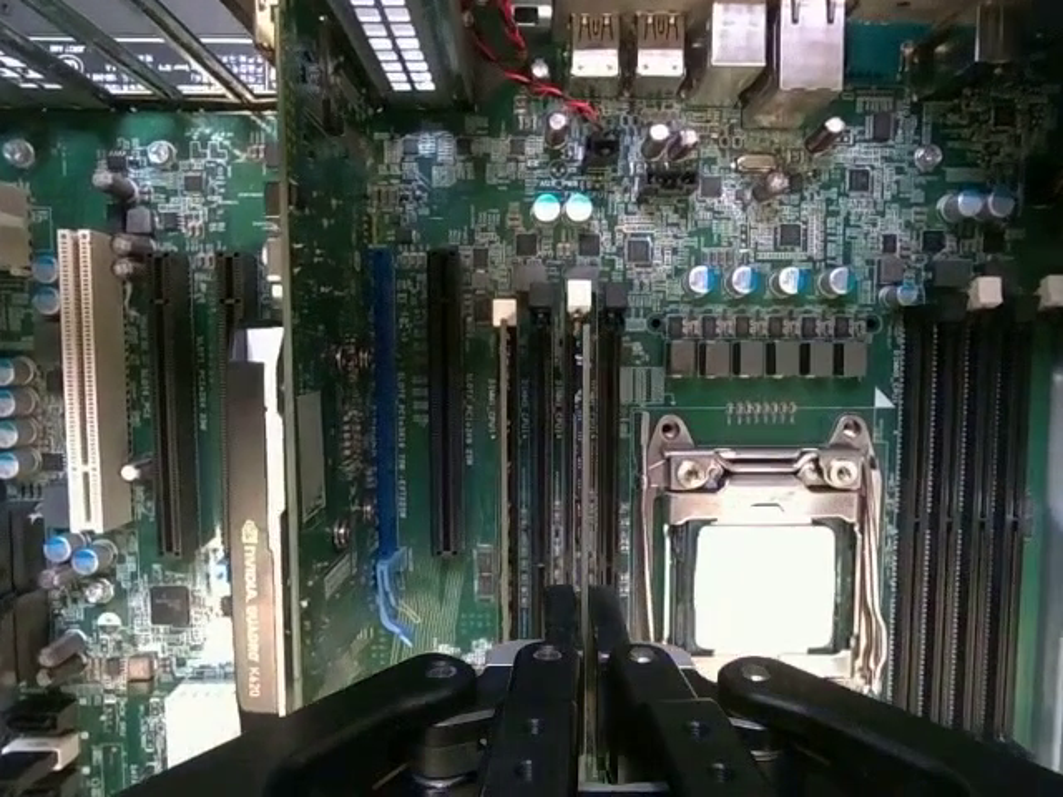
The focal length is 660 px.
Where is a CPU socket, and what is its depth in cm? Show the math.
Position in the image: (763, 573)
Opposite edges: (643, 553), (879, 553)
Size in the image = 879 − 643 = 236 px
True size ≈ 7.2 cm
Distance = focal length × true size ÷ size in the image = 660 × 7.2 ÷ 236 = 20.1 cm
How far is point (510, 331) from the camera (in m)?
0.183
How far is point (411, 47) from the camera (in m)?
0.154
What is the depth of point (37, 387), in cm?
19.4
